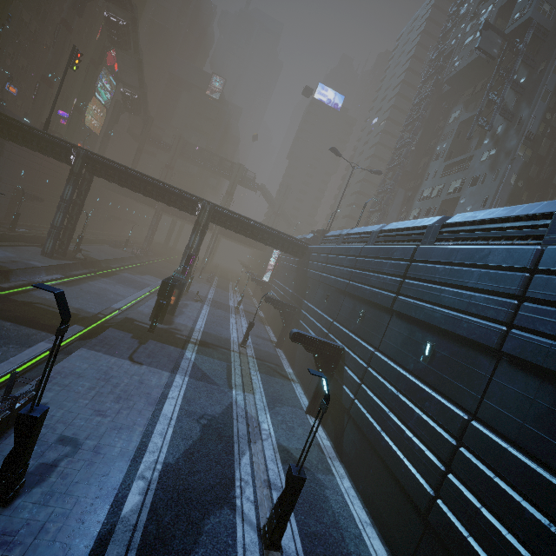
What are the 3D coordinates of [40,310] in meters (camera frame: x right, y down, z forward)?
(-17.27, 2.37, 20.20)

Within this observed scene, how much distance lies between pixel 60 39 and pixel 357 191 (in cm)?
5959

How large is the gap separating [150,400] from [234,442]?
4.49m

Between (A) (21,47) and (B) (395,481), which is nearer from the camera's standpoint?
(B) (395,481)

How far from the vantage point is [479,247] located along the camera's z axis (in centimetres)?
1100

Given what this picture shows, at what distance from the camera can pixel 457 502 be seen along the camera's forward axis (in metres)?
8.45

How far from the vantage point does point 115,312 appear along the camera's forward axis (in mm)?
24578

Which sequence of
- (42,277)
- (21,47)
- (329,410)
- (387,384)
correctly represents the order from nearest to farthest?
(387,384), (329,410), (42,277), (21,47)

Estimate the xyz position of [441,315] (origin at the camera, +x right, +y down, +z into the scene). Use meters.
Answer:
(6.79, 1.57, 11.52)

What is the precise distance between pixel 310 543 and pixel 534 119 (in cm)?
4088

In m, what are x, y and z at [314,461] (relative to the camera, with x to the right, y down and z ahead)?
(1.76, 8.98, 13.59)

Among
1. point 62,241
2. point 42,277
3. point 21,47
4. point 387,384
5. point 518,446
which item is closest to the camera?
point 518,446

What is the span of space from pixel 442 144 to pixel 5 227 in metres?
60.7

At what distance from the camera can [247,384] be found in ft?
61.8

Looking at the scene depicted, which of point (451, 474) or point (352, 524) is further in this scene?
point (352, 524)

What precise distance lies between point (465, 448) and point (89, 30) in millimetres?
83266

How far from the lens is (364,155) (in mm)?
69750

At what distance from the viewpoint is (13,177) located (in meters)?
38.3

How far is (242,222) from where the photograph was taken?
106ft

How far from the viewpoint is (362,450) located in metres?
13.3

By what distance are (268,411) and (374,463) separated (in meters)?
6.43

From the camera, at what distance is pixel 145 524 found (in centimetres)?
795

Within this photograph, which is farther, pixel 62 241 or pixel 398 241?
pixel 62 241
